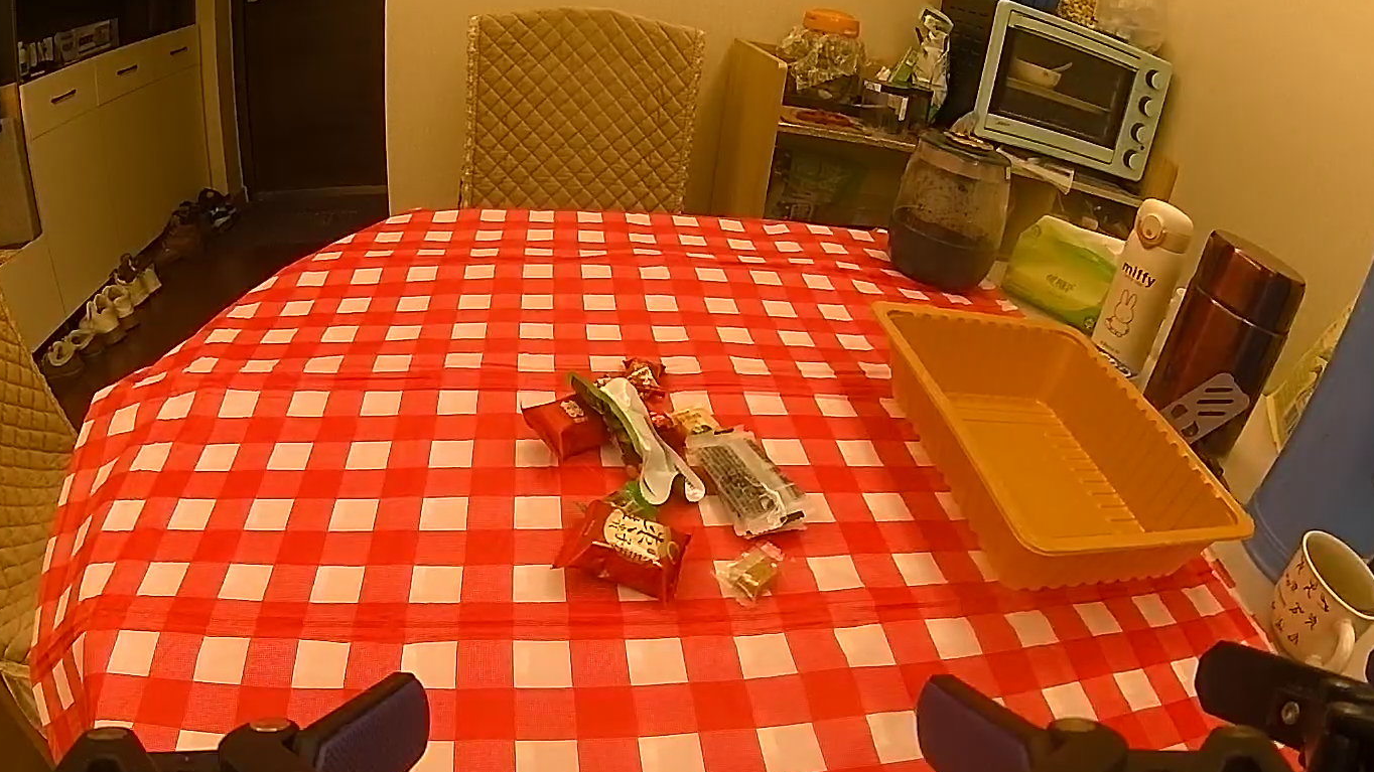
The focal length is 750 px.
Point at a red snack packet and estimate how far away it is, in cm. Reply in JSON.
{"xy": [612, 545], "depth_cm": 37.8}
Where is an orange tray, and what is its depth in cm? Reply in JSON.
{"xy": [1072, 481], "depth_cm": 51.9}
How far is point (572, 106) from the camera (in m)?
1.230
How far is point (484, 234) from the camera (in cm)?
74.4
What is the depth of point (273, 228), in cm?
256.9
